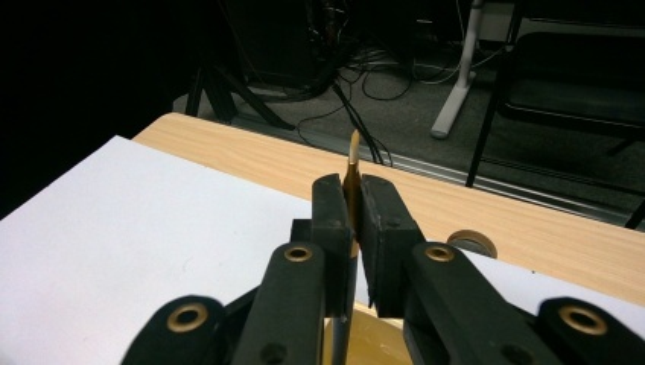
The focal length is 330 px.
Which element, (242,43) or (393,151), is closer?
(393,151)

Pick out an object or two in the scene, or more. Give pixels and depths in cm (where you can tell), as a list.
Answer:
- stick [352, 163]
- light wood table [251, 155]: 49.4 cm

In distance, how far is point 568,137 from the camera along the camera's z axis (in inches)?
51.03

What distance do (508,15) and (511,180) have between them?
2.121 feet

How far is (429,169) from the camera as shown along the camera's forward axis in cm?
127.6

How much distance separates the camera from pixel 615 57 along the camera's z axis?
868 mm

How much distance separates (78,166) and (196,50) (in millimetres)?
1048

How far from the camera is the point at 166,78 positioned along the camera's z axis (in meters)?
1.413

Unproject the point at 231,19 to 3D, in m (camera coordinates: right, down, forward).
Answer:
(-0.383, -0.695, 1.403)

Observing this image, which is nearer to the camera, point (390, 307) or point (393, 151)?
point (390, 307)

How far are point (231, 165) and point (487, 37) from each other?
4.455 ft

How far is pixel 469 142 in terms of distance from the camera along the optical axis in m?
1.347

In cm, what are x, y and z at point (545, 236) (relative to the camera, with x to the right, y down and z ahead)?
(23.5, 5.7, 34.5)

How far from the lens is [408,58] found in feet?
5.993

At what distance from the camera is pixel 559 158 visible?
1.231 meters

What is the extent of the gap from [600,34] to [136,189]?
1265 mm

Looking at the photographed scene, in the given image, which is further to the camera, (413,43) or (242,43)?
(413,43)

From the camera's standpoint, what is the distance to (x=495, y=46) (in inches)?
59.82
